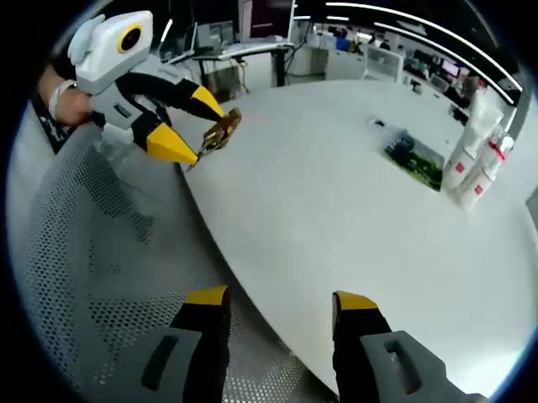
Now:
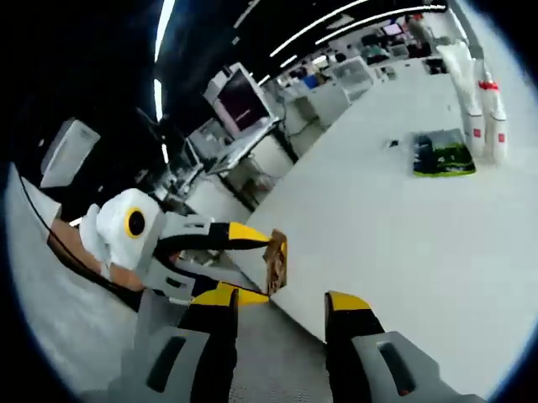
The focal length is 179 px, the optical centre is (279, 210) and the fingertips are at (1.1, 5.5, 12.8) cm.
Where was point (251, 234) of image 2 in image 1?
[211, 103]
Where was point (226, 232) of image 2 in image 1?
[192, 90]
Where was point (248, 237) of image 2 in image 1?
[207, 103]
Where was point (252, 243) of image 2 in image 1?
[206, 112]
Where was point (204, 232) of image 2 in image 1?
[173, 82]
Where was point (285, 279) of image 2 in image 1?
[222, 146]
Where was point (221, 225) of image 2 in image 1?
[191, 84]
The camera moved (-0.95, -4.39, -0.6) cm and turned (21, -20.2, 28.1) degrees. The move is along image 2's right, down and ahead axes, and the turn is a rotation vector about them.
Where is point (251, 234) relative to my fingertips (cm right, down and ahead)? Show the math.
In image 1: (211, 103)
Lens distortion: too large to triangulate
Depth by eye ≈ 18.0 cm
Right of the camera = (x - centre x) · depth / focal length = (251 - 279) · 18.0 / 179 = -2.8 cm
Down from the camera = (y - centre y) · depth / focal length = (234 - 210) · 18.0 / 179 = 2.4 cm
From the fingertips = (right, down, depth) - fingertips = (-2.8, 2.4, 18.0) - (1.1, 5.5, 12.8) = (-3.9, -3.1, 5.2) cm
Is that point where the fingertips would close? no
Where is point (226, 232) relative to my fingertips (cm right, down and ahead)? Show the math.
In image 1: (192, 90)
Lens distortion: too large to triangulate
Depth by eye ≈ 17.7 cm
Right of the camera ≈ -5.5 cm
Down from the camera ≈ 2.3 cm
From the fingertips = (right, down, depth) - fingertips = (-5.5, 2.3, 17.7) - (1.1, 5.5, 12.8) = (-6.6, -3.2, 4.9) cm
Is that point where the fingertips would close? no
